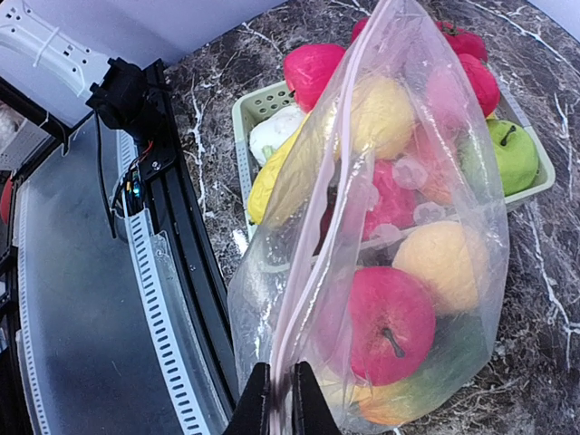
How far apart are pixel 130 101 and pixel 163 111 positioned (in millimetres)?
109

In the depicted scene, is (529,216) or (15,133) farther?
(15,133)

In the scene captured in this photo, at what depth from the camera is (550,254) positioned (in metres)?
0.253

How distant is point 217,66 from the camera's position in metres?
0.506

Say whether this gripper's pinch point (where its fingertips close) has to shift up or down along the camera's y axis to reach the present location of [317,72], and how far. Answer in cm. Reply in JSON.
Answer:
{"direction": "up", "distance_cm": 18.4}

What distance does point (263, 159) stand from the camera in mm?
306

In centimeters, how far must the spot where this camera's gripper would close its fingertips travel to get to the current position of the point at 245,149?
25.4

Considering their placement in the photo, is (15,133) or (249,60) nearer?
(249,60)

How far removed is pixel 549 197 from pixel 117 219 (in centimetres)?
60.7

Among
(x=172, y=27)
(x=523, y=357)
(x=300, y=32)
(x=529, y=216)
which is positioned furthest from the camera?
(x=172, y=27)

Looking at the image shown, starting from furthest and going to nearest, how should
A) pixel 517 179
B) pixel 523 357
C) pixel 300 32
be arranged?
pixel 300 32, pixel 523 357, pixel 517 179

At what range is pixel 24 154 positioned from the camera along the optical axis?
61.5 cm

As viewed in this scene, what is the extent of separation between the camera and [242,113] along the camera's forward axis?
33.9 centimetres

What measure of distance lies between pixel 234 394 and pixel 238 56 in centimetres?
52.2

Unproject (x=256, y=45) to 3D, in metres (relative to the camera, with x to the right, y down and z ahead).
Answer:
(-0.046, -0.308, 0.496)

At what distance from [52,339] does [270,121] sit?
20.71 inches

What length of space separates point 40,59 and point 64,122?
35.7cm

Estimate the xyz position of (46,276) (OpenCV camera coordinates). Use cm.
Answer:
(-45.5, 11.3, 47.6)

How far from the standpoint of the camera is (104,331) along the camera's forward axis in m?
0.392

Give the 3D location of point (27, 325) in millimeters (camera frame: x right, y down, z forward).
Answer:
(-517, 219, 459)

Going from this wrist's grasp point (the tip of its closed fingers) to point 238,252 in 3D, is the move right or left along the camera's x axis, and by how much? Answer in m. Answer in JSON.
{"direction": "left", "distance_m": 0.051}

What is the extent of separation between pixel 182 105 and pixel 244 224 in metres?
0.266

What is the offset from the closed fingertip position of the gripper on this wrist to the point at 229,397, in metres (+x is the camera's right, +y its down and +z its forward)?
(-0.059, 0.152, 0.217)

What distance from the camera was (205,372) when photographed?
32.5 centimetres

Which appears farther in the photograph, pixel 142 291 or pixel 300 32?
pixel 300 32

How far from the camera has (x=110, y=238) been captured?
44.4cm

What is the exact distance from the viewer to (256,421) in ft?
0.203
